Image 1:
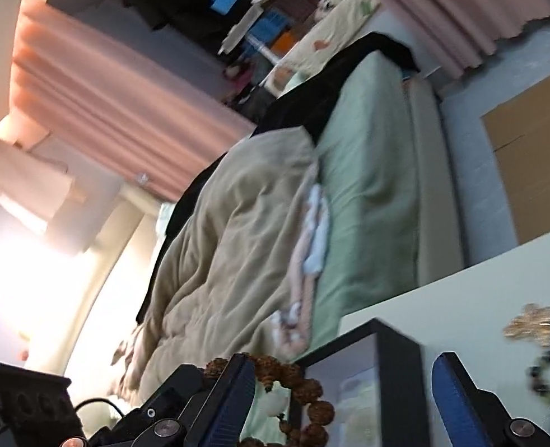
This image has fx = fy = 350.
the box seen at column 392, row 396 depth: 19.4 centimetres
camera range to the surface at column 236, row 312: 50.9 centimetres
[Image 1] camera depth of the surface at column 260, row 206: 67.6 centimetres
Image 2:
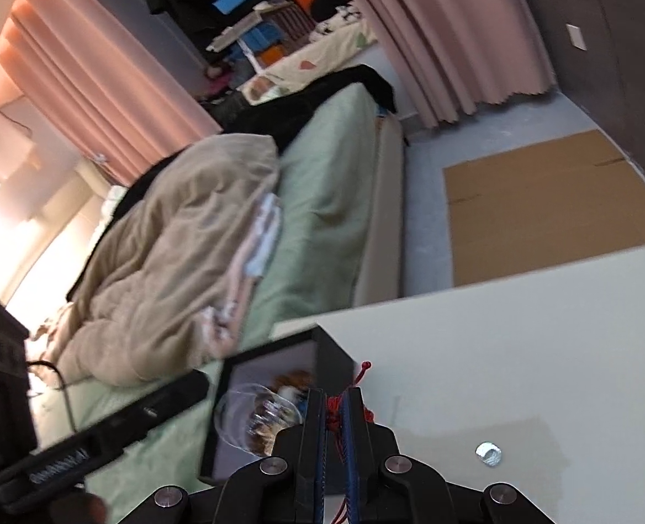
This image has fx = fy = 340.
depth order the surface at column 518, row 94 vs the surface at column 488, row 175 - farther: The surface at column 518, row 94
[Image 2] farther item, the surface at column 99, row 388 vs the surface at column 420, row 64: The surface at column 420, row 64
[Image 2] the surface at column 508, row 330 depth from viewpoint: 21.5 centimetres
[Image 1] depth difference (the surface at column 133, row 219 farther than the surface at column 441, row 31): 126.0 centimetres
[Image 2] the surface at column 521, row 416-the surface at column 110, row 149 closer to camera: The surface at column 521, row 416
